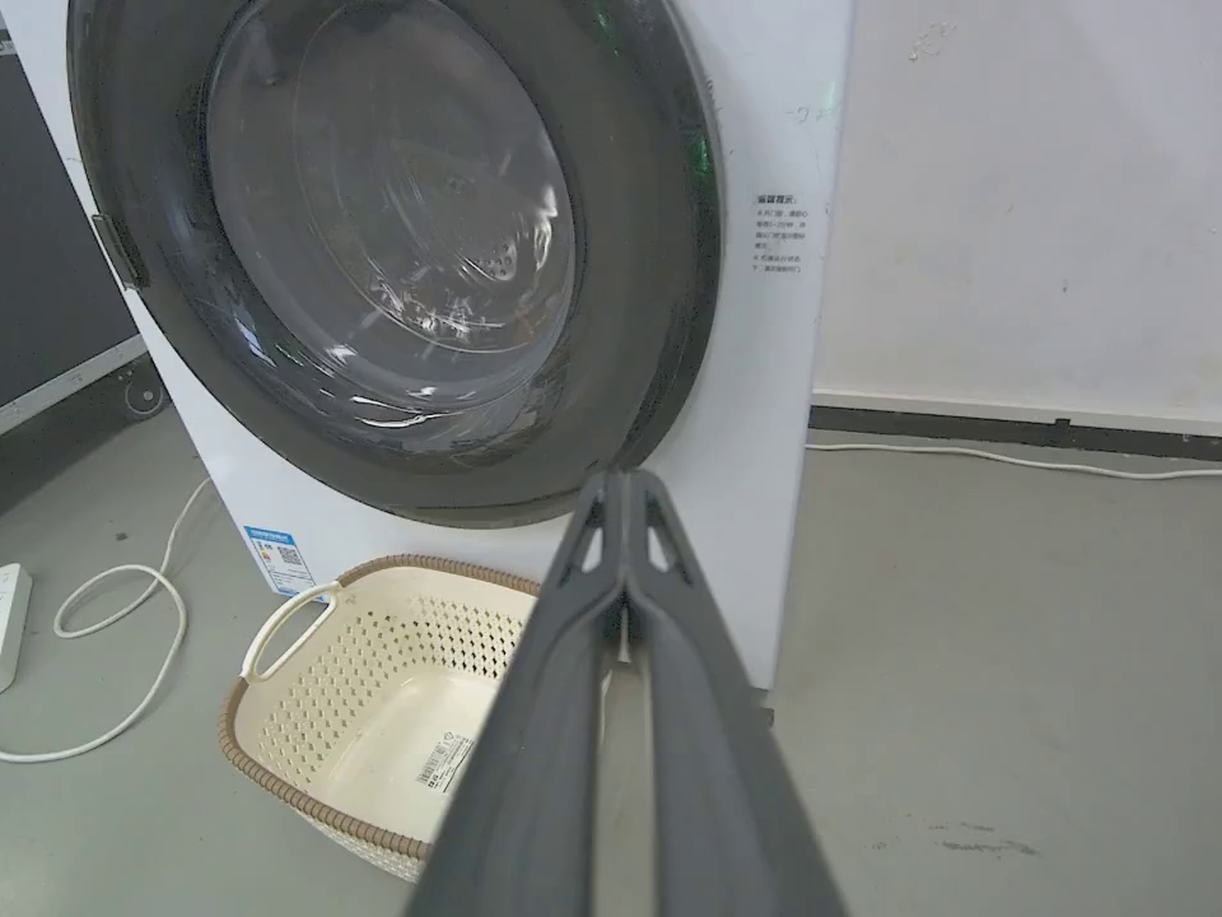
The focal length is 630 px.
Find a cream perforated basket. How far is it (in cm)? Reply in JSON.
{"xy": [349, 727], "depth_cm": 62.9}
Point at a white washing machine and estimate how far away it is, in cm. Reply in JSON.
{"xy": [456, 208], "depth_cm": 46.4}
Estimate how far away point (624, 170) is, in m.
0.352
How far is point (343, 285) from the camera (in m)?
0.530
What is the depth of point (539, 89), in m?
0.351
